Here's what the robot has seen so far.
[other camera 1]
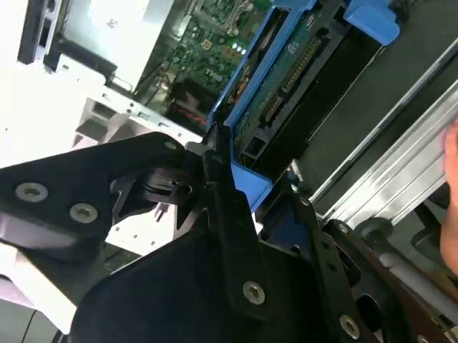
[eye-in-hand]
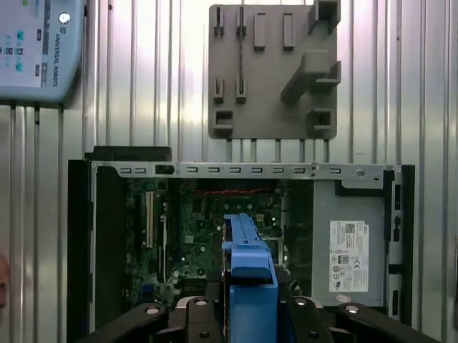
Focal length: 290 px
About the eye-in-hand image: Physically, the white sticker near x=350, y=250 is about 7.7 centimeters in length.
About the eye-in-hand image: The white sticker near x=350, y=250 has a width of 4.2 centimeters.
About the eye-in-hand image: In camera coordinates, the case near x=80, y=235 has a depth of 29.2 centimeters.
